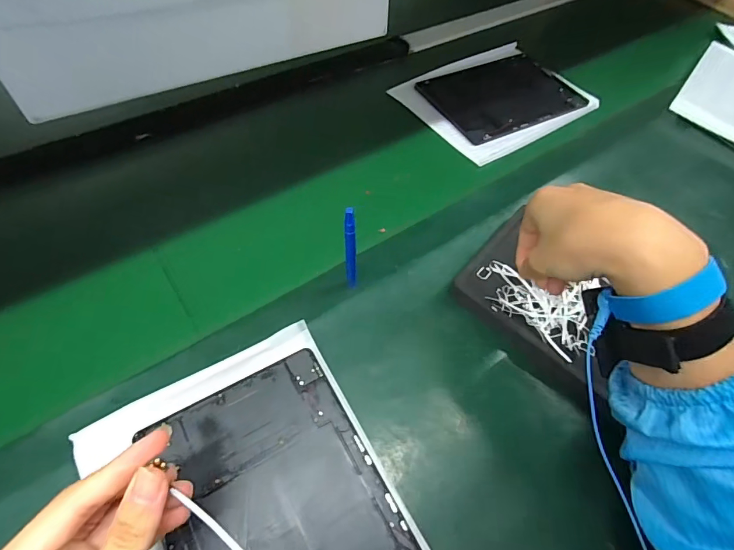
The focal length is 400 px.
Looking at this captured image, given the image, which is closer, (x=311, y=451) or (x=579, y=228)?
(x=579, y=228)

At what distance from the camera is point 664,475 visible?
0.275 meters

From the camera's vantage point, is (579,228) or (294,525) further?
(294,525)

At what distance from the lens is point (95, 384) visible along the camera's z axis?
1.116ft

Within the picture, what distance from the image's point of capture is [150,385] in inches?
13.82

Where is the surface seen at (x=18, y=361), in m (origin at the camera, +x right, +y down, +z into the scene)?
(-0.295, 0.073, 0.335)

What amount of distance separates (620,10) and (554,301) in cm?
77.6

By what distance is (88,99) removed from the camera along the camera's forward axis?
0.421 meters

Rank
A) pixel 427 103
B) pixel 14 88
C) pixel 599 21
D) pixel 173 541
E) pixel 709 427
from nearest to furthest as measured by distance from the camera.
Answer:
pixel 709 427 < pixel 173 541 < pixel 14 88 < pixel 427 103 < pixel 599 21

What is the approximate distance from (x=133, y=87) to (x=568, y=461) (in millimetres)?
574

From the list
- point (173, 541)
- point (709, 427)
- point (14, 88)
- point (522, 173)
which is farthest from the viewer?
point (522, 173)

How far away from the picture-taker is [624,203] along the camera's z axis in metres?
0.259

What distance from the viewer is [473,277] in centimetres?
42.3

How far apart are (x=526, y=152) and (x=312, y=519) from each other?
498 mm

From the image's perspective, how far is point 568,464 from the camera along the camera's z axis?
34.6 cm

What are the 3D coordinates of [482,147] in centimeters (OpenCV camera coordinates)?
(15.7, -17.4, 55.4)

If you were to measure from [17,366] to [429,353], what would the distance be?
0.361 meters

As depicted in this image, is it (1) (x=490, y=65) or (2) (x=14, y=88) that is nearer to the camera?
(2) (x=14, y=88)

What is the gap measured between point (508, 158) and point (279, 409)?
1.400 feet

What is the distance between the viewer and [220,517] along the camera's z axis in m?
0.296

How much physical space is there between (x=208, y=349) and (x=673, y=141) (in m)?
0.680

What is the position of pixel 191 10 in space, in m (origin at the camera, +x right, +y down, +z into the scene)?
(-0.183, -0.276, 0.415)

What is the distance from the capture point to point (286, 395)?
34.8 cm
